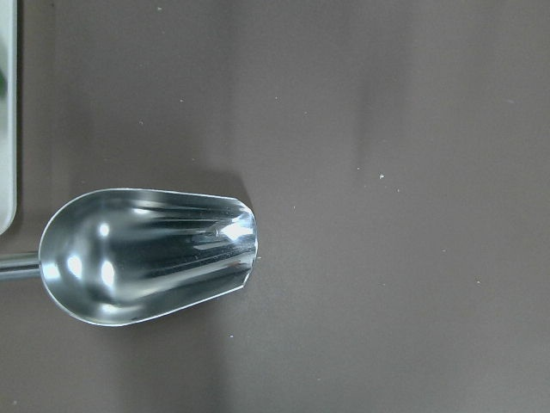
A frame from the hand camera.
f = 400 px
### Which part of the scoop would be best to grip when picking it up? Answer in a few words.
Its handle, on the left

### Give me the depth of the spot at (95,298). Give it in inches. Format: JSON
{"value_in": 11.2}

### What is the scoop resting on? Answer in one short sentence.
The scoop is resting on a plain, dark greyish surface.

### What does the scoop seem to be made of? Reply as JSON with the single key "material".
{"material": "metal"}

